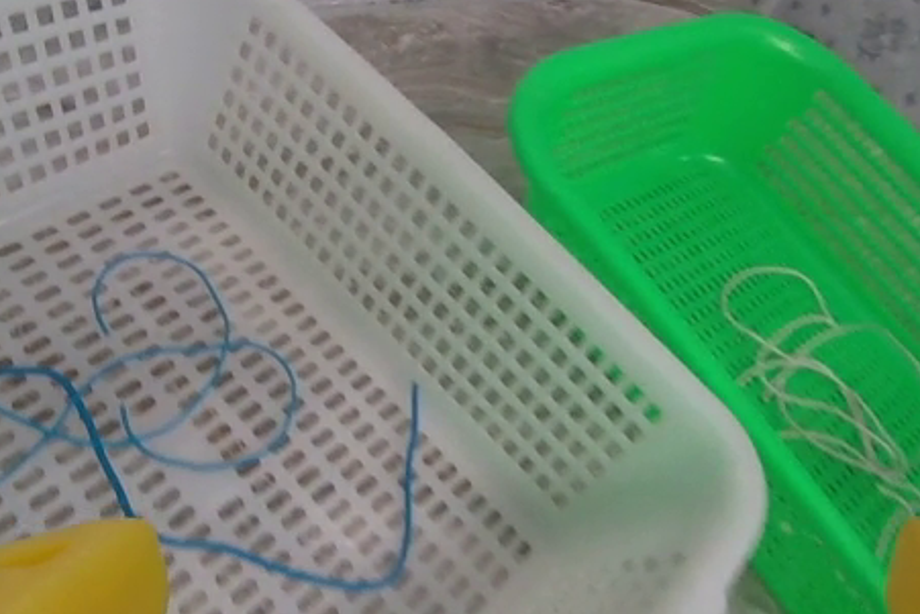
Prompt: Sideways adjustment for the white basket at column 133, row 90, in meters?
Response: From here, 0.181 meters left.

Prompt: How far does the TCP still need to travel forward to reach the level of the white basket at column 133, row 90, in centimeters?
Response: It's 29.7 centimeters.

